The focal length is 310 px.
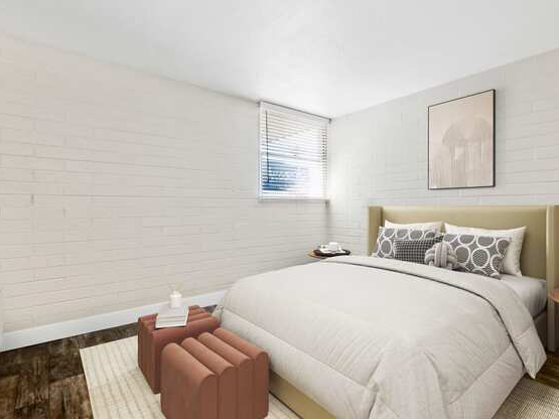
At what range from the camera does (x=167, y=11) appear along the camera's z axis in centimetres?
214

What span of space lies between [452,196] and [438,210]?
20 cm

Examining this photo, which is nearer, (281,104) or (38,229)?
(38,229)

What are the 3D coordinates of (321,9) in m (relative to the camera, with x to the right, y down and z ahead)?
(0.29, -1.38, 2.12)

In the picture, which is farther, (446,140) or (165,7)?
(446,140)

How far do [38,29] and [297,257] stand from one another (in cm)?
359

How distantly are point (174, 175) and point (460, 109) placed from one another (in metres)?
3.10

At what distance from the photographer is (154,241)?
10.4 feet

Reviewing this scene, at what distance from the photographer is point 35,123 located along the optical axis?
8.37ft

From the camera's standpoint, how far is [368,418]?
1.26 metres

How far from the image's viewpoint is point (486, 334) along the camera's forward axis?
63.9 inches

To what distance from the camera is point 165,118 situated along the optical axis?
324cm

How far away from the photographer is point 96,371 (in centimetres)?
214

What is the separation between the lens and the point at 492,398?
1.48m

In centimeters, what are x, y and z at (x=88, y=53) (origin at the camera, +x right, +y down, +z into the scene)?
(-171, -139, 273)

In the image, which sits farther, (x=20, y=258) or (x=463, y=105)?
(x=463, y=105)

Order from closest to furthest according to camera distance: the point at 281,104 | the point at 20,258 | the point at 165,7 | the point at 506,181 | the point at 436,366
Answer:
the point at 436,366, the point at 165,7, the point at 20,258, the point at 506,181, the point at 281,104

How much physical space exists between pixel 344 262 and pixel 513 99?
2.20 m

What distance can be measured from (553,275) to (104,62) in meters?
4.33

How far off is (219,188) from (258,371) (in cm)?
241

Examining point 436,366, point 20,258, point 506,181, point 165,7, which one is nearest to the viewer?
point 436,366

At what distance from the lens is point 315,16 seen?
2.19 meters

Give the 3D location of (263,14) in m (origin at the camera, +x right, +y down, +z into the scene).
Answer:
(-0.11, -1.38, 2.17)
